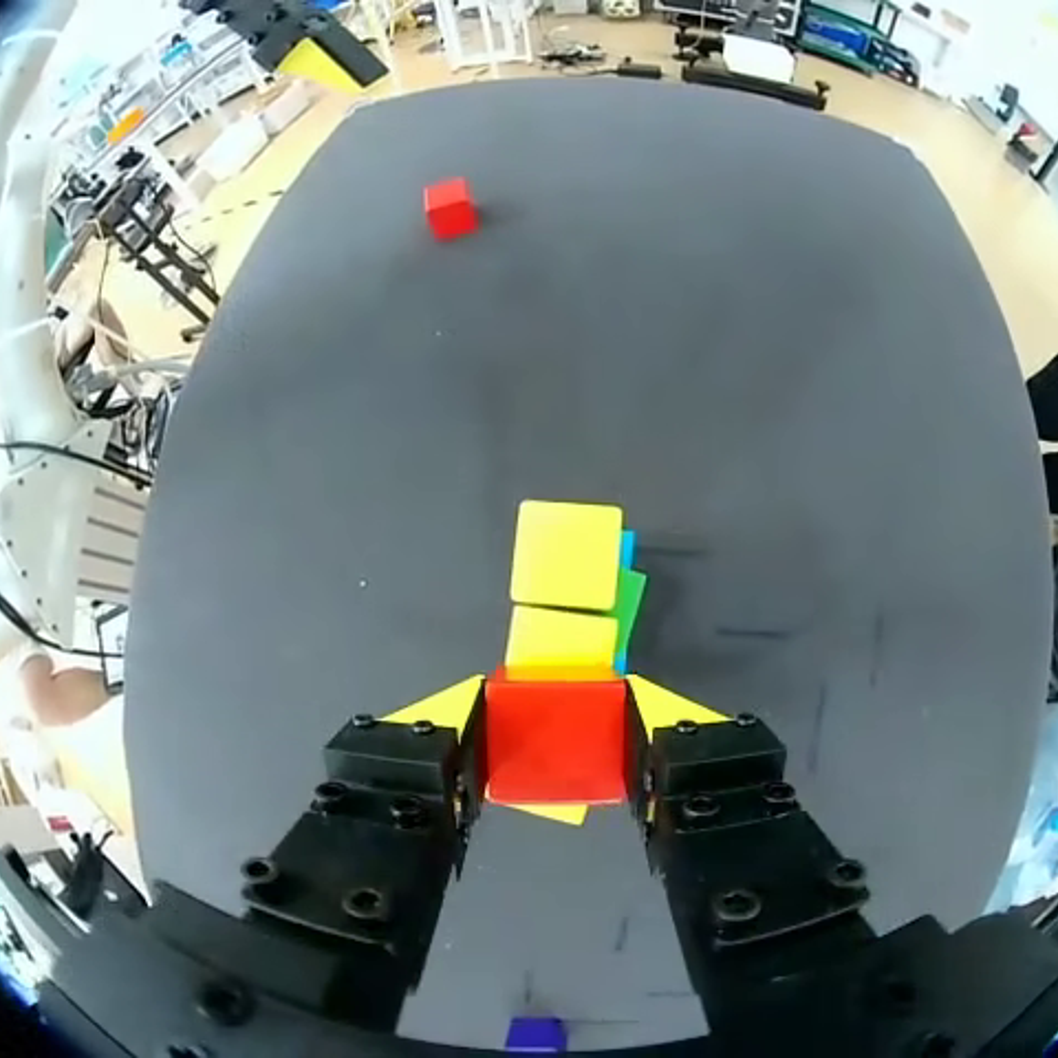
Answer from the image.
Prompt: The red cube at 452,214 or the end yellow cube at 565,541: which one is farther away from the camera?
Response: The red cube is more distant.

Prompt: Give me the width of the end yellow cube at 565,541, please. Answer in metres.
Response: I'd put it at 0.030 m.

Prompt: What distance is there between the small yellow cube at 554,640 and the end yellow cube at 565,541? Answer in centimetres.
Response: They're about 2.9 cm apart.

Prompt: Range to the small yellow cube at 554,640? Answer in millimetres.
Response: About 128 mm.

